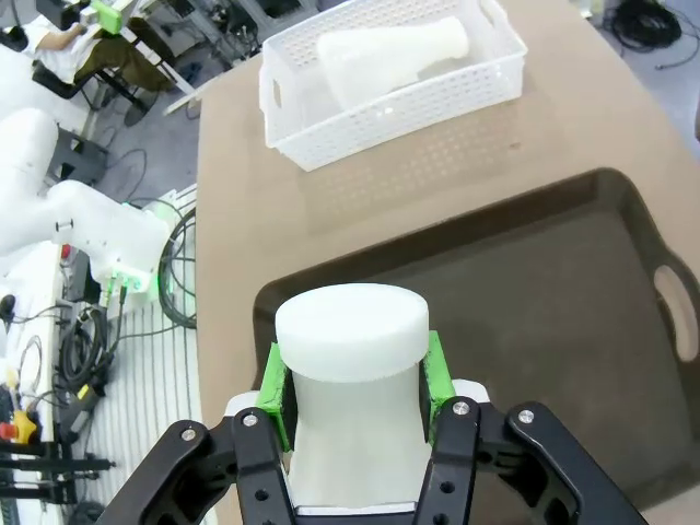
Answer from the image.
camera range to point (43, 406) - 673 mm
viewer distance to point (440, 453) - 87 mm
measured depth of point (296, 465) - 129 mm
depth reading for point (140, 444) - 619 mm
